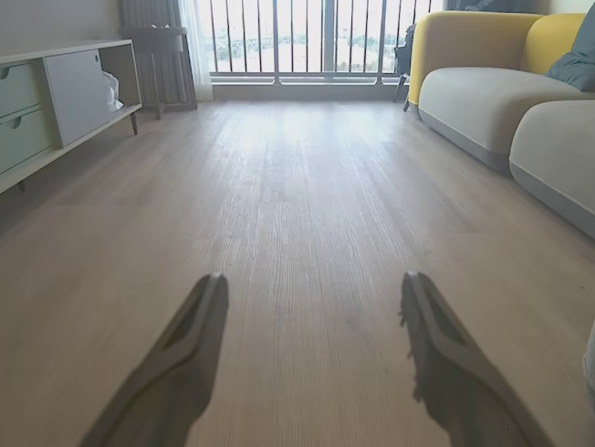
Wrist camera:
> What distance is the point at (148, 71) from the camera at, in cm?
295.3
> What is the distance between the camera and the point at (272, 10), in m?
3.435
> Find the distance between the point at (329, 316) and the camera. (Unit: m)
0.973
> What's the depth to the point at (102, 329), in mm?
954
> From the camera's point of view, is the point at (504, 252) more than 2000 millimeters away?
no
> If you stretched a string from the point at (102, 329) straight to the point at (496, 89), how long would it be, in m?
1.709
